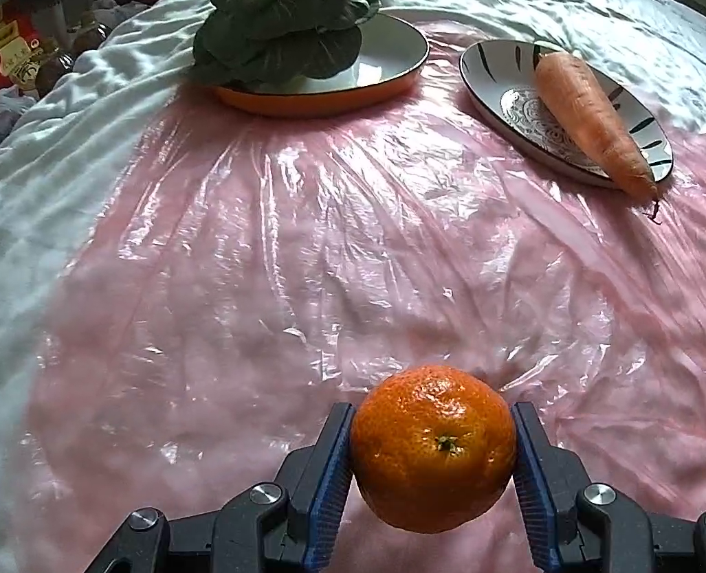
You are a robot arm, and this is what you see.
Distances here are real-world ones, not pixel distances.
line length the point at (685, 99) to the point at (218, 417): 54.0 cm
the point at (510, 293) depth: 18.1 cm
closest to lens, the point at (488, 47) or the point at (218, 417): the point at (218, 417)
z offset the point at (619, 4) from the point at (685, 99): 22.2 cm
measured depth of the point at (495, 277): 18.4 cm
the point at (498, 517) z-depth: 13.3 cm
